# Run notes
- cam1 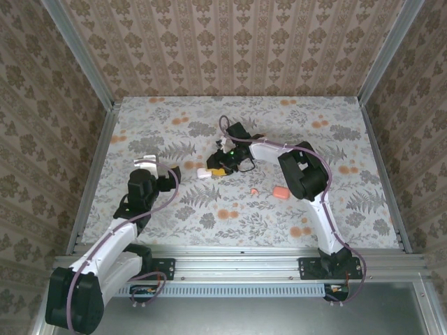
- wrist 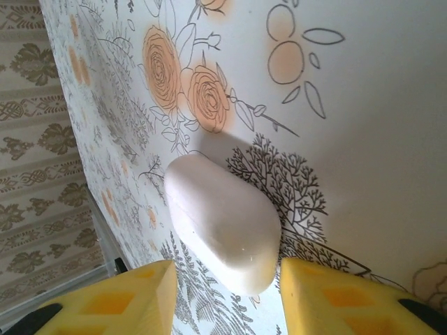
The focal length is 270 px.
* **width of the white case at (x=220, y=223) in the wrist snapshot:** 60 millimetres
